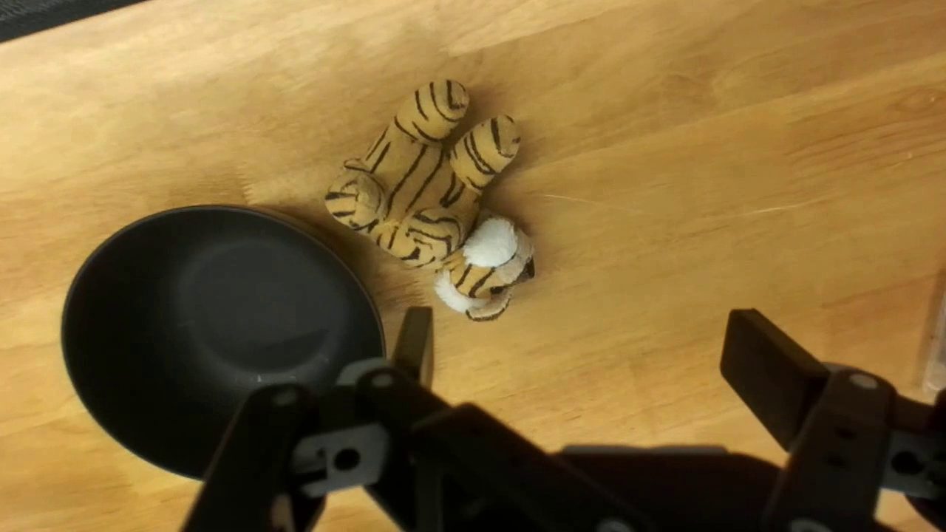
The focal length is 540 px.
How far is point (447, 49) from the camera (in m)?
0.317
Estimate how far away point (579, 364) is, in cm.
39.2
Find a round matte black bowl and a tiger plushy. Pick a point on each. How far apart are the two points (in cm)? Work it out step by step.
Round matte black bowl: at (218, 307), depth ≈ 35.3 cm
Tiger plushy: at (405, 193), depth ≈ 28.0 cm
Gap in the image plane ≈ 14.6 cm
Depth gap = 35.3 - 28.0 = 7.3 cm
Straight-line distance = √(gap in the image plane² + depth gap²) = √(14.6² + 7.3²) = 16.3 cm
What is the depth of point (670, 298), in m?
0.378
